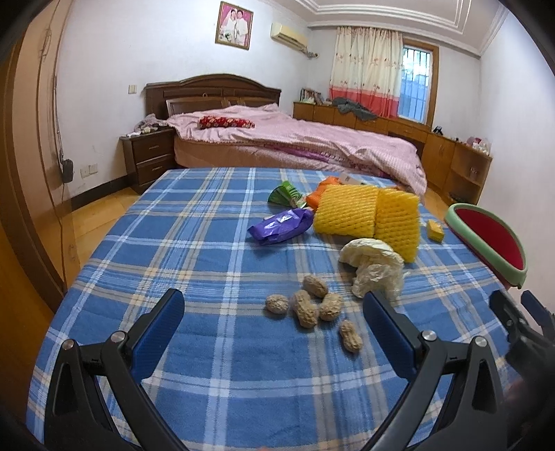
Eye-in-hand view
> If y grows downward from the top of the photo, does the green packet at (286, 193) have a smaller y than the crumpled white tissue?
A) no B) yes
B
> If the crumpled white tissue and the purple wrapper were swept leftward together in the camera's view, which of the purple wrapper or the crumpled white tissue would be at the back, liable to be bumped from behind?
A) the purple wrapper B) the crumpled white tissue
B
> With left and right reversed by mistake, which of the crumpled white tissue or the purple wrapper would be picked as 'the one on the right'?
A) the crumpled white tissue B) the purple wrapper
B
> Using top-left origin pixel coordinates, which of the green packet at (286, 193) or the crumpled white tissue has the minimum vertical coordinate?
A) the crumpled white tissue B) the green packet
B
> Someone says the crumpled white tissue is farther from the camera than the green packet at (286, 193). Are they right?
A) yes B) no
B
